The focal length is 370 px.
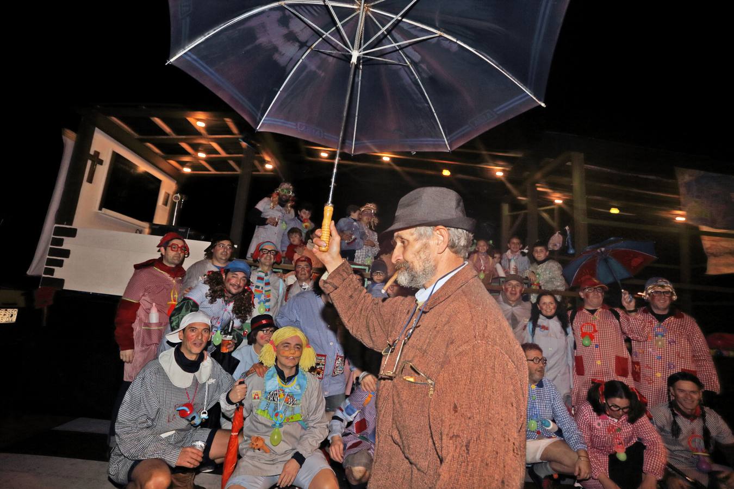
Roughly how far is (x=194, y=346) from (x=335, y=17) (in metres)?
3.18

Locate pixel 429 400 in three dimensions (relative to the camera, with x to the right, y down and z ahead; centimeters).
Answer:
(24, 59, 140)

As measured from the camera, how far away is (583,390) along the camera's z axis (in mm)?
4840

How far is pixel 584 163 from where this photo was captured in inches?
341

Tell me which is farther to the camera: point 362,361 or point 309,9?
point 362,361

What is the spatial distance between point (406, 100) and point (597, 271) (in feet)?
16.3

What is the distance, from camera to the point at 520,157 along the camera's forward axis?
936cm

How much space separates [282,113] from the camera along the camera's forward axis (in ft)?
8.43

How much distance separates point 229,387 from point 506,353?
353cm

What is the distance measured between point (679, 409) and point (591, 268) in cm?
219

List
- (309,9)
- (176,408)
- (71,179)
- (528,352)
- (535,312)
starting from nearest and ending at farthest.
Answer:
(309,9)
(176,408)
(528,352)
(535,312)
(71,179)

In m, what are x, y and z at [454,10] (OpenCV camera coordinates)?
(0.49, -1.32, 2.07)

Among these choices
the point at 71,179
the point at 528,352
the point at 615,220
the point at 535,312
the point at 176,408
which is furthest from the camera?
the point at 615,220

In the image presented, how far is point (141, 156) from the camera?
9.14 metres

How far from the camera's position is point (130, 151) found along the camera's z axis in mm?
8844

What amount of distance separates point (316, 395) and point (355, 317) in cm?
228

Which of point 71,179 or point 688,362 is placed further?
point 71,179

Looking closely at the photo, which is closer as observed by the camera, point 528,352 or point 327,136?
point 327,136

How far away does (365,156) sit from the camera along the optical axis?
10969 mm

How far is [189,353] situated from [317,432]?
151cm

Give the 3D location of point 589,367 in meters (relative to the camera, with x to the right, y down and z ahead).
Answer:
(2.94, 1.63, 4.86)

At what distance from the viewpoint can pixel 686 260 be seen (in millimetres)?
8992

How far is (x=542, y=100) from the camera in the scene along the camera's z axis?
216cm
